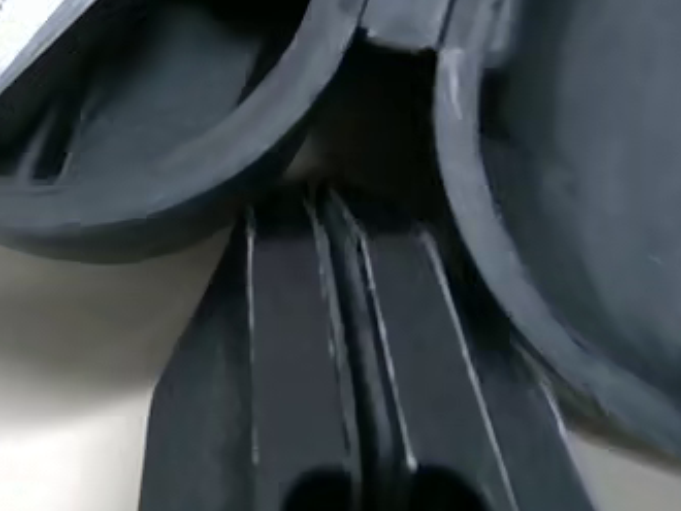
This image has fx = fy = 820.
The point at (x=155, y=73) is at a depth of 0.092 metres.
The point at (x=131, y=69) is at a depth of 0.092 metres.
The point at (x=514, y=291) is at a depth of 0.068 metres.
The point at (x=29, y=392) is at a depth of 0.093 metres.
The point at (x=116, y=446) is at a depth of 0.091 metres.
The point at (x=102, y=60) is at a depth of 0.090 metres.
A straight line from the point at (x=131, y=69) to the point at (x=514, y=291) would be 0.051 metres long.
